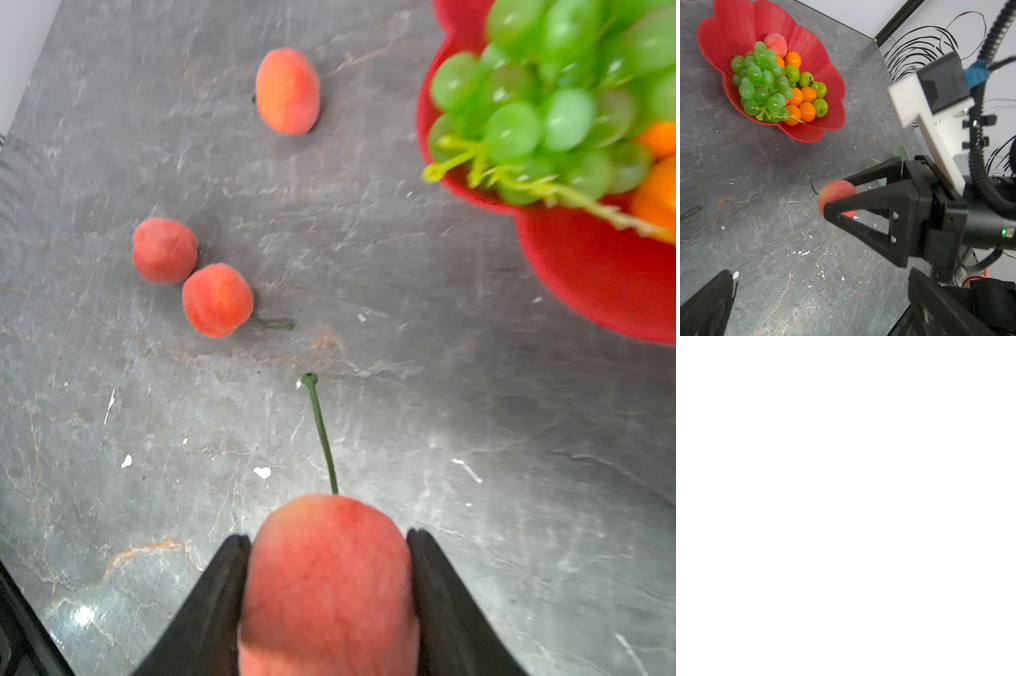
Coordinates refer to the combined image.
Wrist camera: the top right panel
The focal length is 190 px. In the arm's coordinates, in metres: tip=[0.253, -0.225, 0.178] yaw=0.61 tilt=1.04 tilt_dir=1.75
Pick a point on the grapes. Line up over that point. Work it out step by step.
Grapes: at (761, 78)
Where the gripper would land: (733, 271)
Error right in the image ≈ -0.021 m, after correcting for the viewing angle (in raw pixels, the point is right of the landing spot)
Error up in the image ≈ 0.211 m
Image right, in the arm's axes = (cos(yaw), sin(yaw)) = (cos(0.61), sin(0.61)) = (0.820, 0.573)
Image up, in the arm's axes = (-sin(yaw), cos(yaw)) = (-0.573, 0.820)
Move = error right × image right + error up × image up = -0.021 × (0.820, 0.573) + 0.211 × (-0.573, 0.820) = (-0.138, 0.161) m
Target = tip + move = (0.253, -0.225) + (-0.138, 0.161) = (0.115, -0.064) m
Distance to move = √((-0.138)² + 0.161²) = 0.212 m
Lined up before moving (within 0.02 m)? 0.212 ≥ 0.02, so no
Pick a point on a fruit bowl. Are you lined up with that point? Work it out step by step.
Fruit bowl: at (734, 29)
Where the gripper would land: (733, 271)
Error right in the image ≈ -0.063 m
Error up in the image ≈ 0.325 m
Image right, in the arm's axes = (cos(yaw), sin(yaw)) = (cos(0.61), sin(0.61)) = (0.820, 0.573)
Image up, in the arm's axes = (-sin(yaw), cos(yaw)) = (-0.573, 0.820)
Move = error right × image right + error up × image up = -0.063 × (0.820, 0.573) + 0.325 × (-0.573, 0.820) = (-0.238, 0.230) m
Target = tip + move = (0.253, -0.225) + (-0.238, 0.230) = (0.015, 0.005) m
Distance to move = √((-0.238)² + 0.230²) = 0.331 m
Lined up (within 0.02 m)? 0.331 ≥ 0.02, so no
